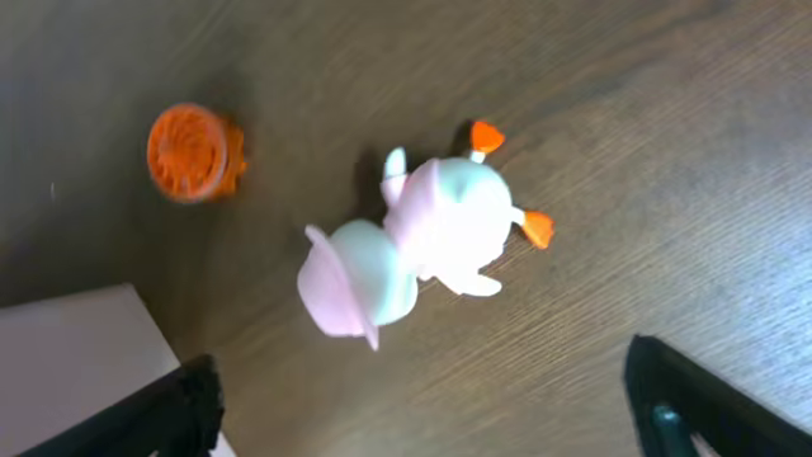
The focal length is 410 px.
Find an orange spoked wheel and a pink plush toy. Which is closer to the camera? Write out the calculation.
Orange spoked wheel: at (196, 163), depth ~ 22.6 cm
Pink plush toy: at (452, 215), depth ~ 17.1 cm
Depths: 17.1 < 22.6
Closer: pink plush toy
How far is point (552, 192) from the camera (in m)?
0.20
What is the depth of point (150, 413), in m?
0.07
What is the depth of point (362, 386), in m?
0.23
